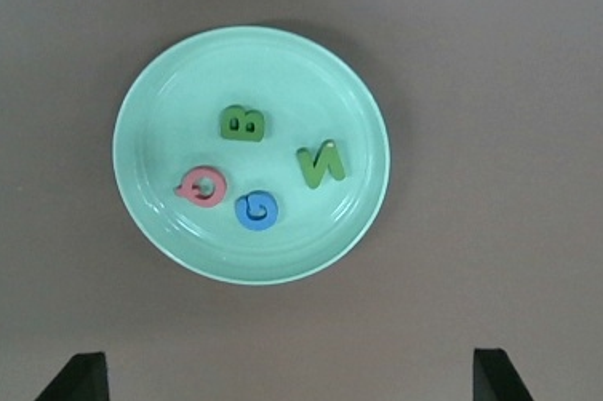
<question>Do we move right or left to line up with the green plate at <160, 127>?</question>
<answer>Left.</answer>
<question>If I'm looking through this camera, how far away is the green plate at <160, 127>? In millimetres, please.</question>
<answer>Approximately 458mm.</answer>
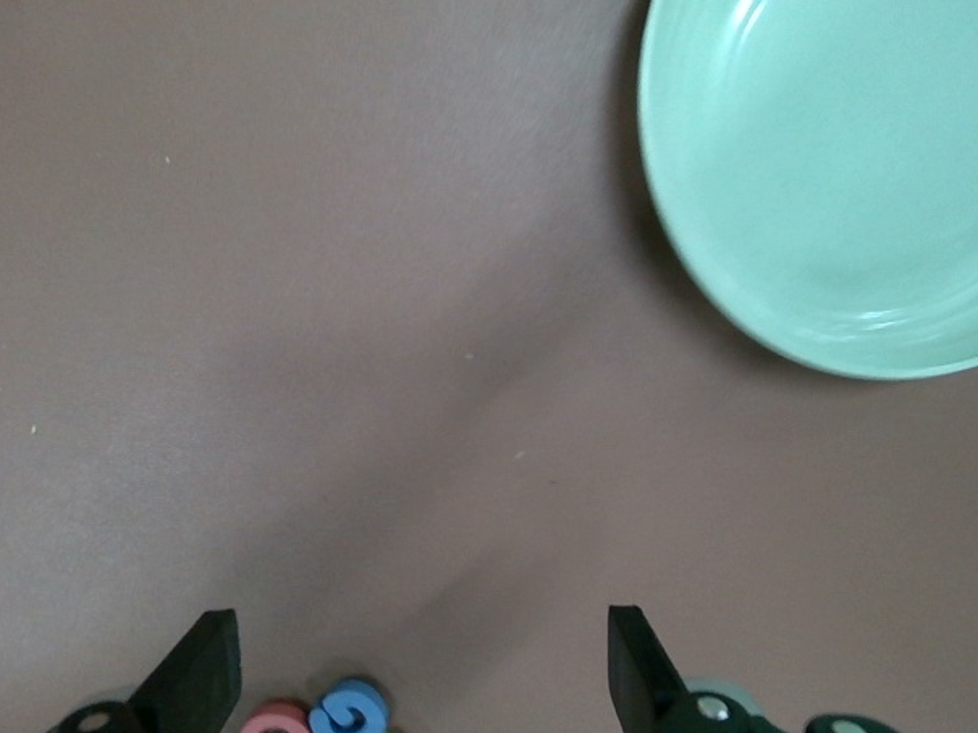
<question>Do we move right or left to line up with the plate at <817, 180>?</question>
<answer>Right.</answer>
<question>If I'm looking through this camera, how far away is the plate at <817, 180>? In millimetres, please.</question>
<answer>Approximately 232mm.</answer>
